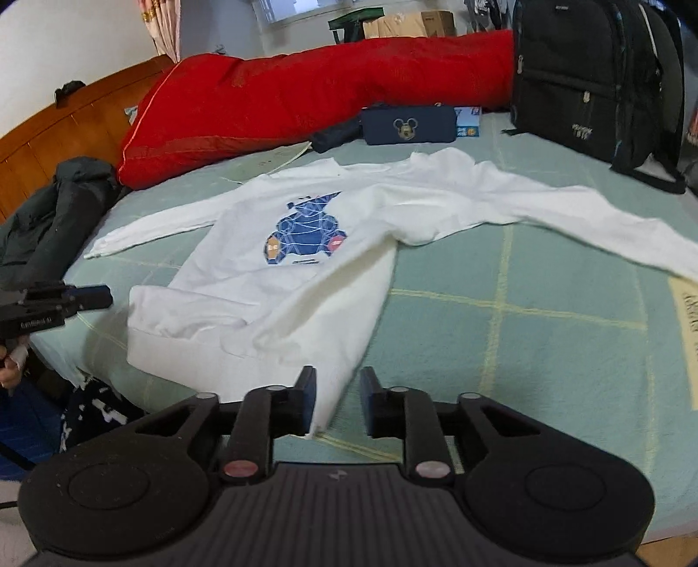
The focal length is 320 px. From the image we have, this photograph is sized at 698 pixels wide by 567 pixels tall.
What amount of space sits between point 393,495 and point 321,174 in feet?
1.805

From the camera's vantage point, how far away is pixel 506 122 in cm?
59.9

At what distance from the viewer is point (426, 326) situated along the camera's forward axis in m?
0.271

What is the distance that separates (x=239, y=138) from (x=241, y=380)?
0.749 m

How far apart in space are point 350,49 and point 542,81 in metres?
0.596

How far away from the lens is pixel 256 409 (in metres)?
0.083

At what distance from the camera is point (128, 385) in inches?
12.08

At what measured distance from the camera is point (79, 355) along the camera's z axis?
37.1 centimetres

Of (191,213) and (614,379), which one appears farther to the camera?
(191,213)

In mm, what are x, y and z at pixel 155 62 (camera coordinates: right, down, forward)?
(-1026, -1325, 1226)

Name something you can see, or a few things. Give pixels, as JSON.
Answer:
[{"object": "shirt", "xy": [306, 279]}, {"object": "wooden headboard", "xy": [66, 118]}, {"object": "dark jacket", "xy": [57, 205]}]

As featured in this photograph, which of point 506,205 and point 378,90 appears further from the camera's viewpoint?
point 378,90

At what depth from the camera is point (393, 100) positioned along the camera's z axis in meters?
0.684

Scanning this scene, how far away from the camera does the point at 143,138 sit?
908 mm

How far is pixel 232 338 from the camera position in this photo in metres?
0.285

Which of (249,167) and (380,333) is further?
(249,167)

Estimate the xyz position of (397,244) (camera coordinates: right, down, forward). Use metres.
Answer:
(0.064, -0.060, 0.347)

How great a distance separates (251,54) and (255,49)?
0.324 ft
